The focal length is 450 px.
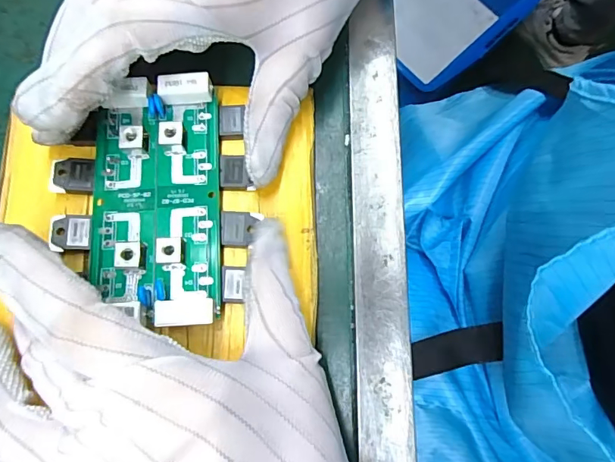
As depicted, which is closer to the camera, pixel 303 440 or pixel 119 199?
pixel 303 440

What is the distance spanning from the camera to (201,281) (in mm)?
183

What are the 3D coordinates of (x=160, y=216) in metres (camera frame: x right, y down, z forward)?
(-0.062, -0.006, 0.188)

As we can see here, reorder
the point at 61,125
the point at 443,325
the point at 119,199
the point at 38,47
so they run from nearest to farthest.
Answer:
the point at 61,125
the point at 119,199
the point at 38,47
the point at 443,325

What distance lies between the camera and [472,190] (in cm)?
34.9

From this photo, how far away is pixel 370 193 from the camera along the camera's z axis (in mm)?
218

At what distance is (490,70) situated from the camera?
1135 mm

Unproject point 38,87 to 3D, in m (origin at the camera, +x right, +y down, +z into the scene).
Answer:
(-0.100, -0.053, 0.163)

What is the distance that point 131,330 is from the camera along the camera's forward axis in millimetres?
143

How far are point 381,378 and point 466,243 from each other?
177 millimetres

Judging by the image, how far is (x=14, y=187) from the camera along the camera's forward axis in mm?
196

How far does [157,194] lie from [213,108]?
0.155 ft

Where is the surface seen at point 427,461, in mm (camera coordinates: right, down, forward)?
(95, 183, 360)

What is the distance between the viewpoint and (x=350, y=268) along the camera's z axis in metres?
0.215

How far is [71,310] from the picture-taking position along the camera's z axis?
0.453 feet

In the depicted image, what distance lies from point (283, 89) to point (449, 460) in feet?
1.026

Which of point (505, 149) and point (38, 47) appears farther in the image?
point (505, 149)

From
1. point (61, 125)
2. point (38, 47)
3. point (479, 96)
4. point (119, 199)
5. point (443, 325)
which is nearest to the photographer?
point (61, 125)

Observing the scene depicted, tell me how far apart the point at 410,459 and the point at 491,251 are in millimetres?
176

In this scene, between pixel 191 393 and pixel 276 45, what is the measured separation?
0.461ft

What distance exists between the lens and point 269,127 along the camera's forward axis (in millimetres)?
190

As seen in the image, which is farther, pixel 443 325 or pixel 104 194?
pixel 443 325

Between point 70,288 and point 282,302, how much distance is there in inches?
2.87
